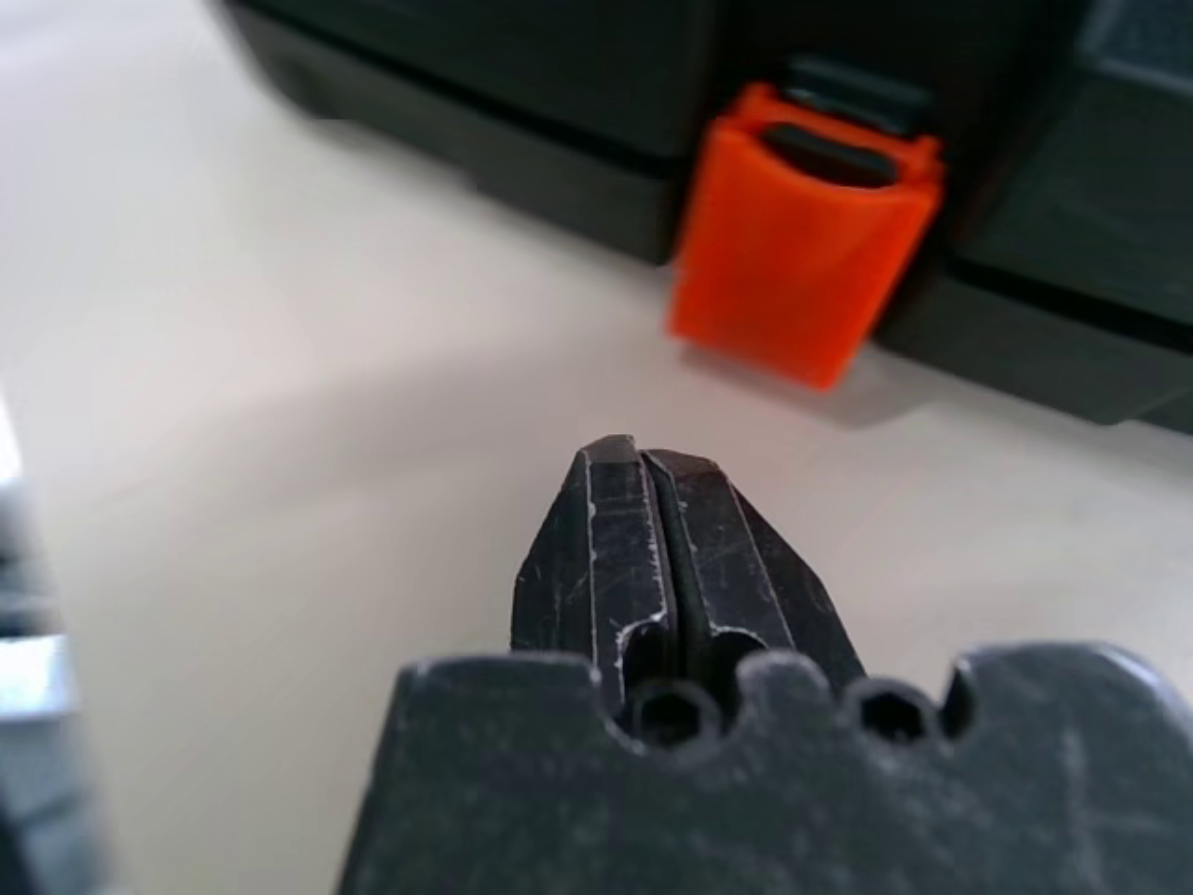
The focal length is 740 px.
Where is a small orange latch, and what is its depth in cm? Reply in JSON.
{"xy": [802, 237], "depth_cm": 9.3}
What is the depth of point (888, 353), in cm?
12.2
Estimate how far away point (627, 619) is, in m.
0.062
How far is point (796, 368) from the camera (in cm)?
10.9
